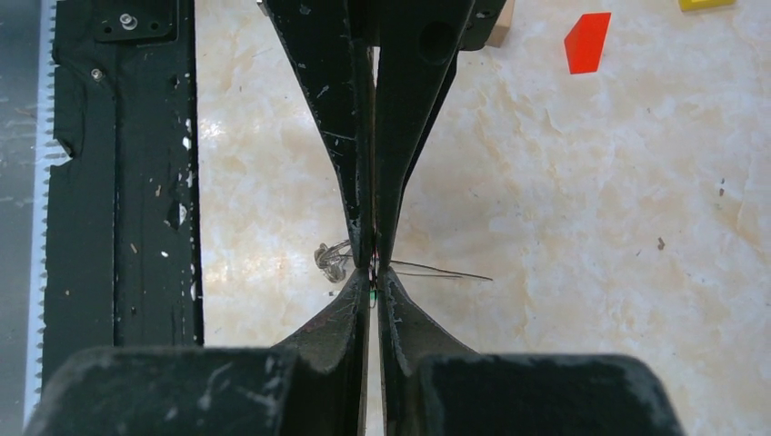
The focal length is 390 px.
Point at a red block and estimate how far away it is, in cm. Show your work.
Pixel: (585, 40)
Edge pixels: (566, 37), (603, 46)
Span in the image = √((603 − 566)² + (46 − 37)²) = 38 px
Actual span ≈ 3.2 cm
Distance = focal length × actual span / span in the image = 390 × 3.2 / 38 = 32.8 cm
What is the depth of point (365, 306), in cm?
10.5
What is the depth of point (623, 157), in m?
0.340
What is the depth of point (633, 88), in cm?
35.1
